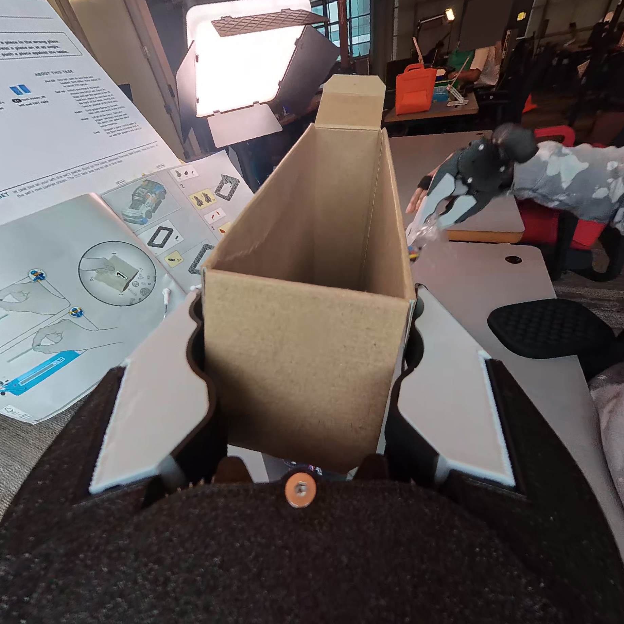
From the surface at (x=431, y=114) to the surface at (x=529, y=546) it is 118 inches.
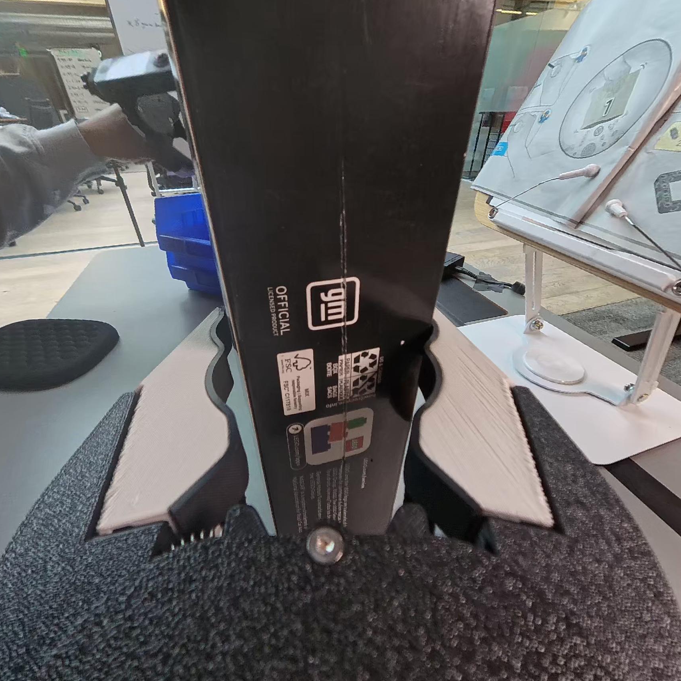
From the surface at (x=454, y=505) to the surface at (x=622, y=539) it is 1 inch.
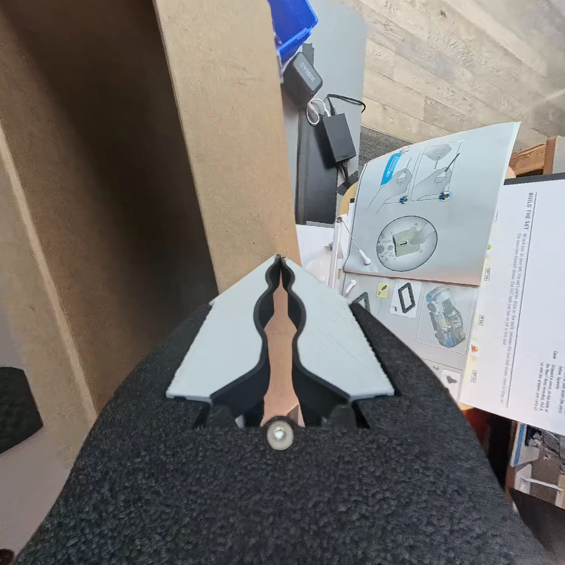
From the surface at (x=492, y=400) to the surface at (x=22, y=282) it is 17 inches.
